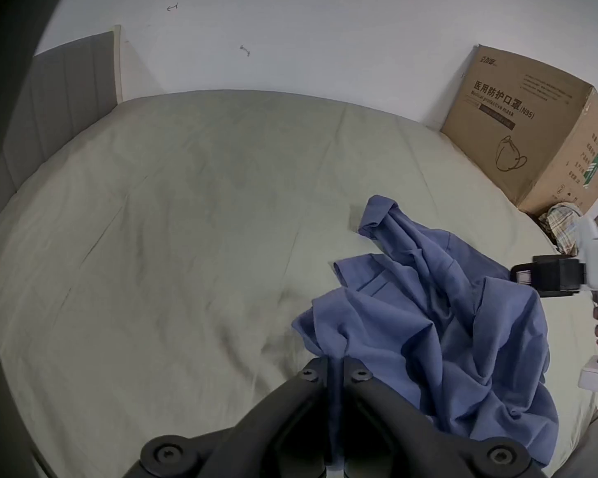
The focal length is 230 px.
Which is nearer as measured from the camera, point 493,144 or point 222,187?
point 222,187

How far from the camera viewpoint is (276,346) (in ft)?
0.611

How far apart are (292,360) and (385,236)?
0.190m

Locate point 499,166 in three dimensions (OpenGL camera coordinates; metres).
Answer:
(0.674, 0.274, -0.573)

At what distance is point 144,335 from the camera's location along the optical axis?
0.571 feet

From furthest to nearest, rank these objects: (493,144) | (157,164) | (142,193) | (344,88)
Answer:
1. (344,88)
2. (493,144)
3. (157,164)
4. (142,193)

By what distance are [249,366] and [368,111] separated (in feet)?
3.055

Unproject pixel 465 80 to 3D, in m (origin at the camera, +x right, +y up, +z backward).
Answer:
(0.700, 0.748, -0.708)

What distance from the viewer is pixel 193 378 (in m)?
0.157

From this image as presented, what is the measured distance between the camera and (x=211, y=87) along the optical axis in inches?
32.20

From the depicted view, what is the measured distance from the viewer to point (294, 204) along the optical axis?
12.63 inches

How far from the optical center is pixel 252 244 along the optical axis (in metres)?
0.261

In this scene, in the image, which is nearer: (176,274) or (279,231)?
(176,274)

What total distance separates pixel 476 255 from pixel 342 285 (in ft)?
0.724

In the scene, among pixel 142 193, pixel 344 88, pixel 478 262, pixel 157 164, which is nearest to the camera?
pixel 478 262

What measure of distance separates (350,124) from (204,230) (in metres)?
0.545

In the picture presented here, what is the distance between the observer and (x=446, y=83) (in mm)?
755

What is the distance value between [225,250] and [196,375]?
13.4cm

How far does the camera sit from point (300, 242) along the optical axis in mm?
273

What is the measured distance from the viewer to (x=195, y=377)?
0.158m

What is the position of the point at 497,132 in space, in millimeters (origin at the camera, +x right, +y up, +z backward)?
(686, 413, -569)

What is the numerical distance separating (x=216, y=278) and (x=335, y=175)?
0.870ft

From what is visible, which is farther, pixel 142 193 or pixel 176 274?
pixel 142 193
